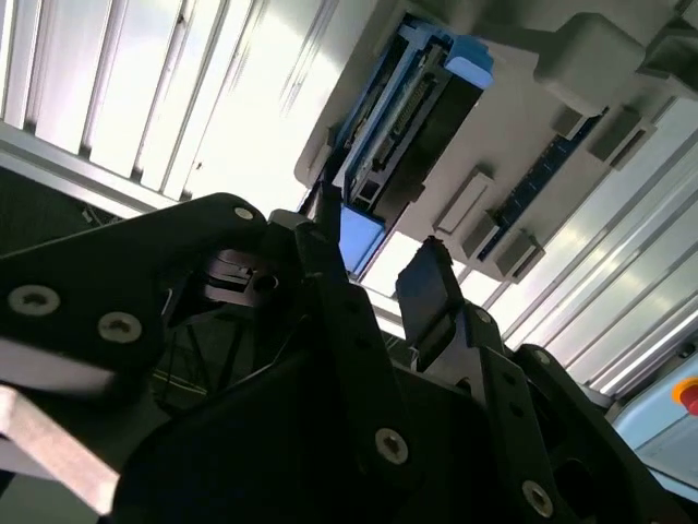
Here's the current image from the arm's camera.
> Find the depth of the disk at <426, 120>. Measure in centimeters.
The disk at <426, 120> sits about 16.3cm away.
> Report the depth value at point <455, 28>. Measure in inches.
I'd estimate 10.9in.
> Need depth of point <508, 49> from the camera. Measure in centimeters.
It's about 21.6cm away.
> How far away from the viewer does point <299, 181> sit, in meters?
Estimated at 0.333m.
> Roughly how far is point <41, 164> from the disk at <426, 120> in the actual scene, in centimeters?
Roughly 31.9cm.
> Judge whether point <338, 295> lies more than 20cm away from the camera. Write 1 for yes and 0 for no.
0
